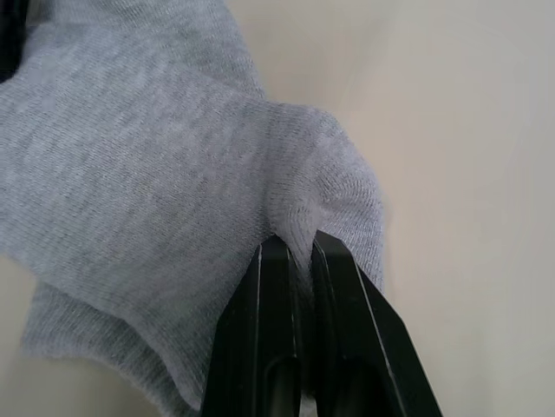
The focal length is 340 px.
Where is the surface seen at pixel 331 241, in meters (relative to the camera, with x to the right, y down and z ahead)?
(0.013, 0.009, 0.082)

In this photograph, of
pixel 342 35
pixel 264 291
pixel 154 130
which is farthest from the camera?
pixel 342 35

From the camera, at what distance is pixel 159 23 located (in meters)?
0.11

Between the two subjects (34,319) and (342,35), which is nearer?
(34,319)

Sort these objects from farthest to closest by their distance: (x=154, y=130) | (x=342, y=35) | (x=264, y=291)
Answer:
(x=342, y=35), (x=154, y=130), (x=264, y=291)

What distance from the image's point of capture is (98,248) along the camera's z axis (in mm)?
82

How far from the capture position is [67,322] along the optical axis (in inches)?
3.06

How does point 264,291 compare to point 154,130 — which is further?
point 154,130

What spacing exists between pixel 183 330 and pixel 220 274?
1.5cm

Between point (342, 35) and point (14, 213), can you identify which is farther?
point (342, 35)

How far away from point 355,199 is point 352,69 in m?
0.06

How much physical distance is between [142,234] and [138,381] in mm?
33

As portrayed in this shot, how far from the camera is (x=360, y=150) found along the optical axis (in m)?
0.10

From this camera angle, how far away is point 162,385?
2.80 inches

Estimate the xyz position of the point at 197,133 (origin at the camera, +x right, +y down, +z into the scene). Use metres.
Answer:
(-0.023, -0.021, 0.098)

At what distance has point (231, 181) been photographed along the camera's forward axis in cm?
9.5

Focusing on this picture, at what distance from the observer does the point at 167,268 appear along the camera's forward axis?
0.08m

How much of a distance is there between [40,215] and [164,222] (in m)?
0.03

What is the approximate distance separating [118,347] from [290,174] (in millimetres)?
60

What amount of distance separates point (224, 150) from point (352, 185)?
3.8cm

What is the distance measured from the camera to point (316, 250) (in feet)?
0.25

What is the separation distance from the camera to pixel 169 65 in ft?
0.34

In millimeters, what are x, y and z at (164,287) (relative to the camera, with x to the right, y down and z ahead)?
(-27, 19, 80)
